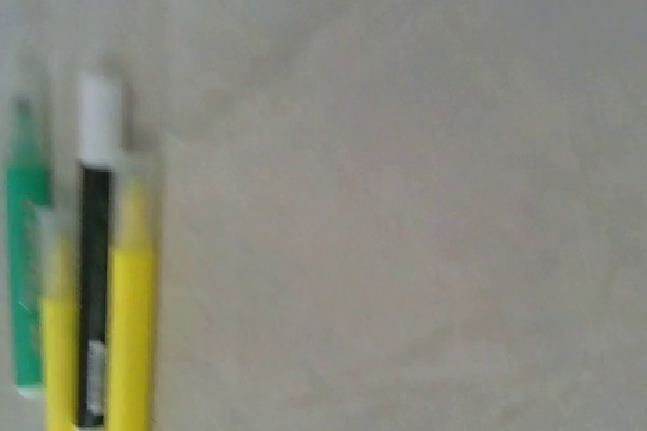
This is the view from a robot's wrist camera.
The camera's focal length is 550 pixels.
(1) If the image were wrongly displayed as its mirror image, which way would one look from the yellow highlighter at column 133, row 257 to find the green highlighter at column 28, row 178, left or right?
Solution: right
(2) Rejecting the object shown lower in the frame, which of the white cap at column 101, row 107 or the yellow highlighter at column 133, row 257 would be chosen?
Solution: the white cap
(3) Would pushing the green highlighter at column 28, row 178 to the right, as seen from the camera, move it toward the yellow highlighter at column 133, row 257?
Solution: yes
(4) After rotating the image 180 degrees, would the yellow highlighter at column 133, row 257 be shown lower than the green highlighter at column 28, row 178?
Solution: no
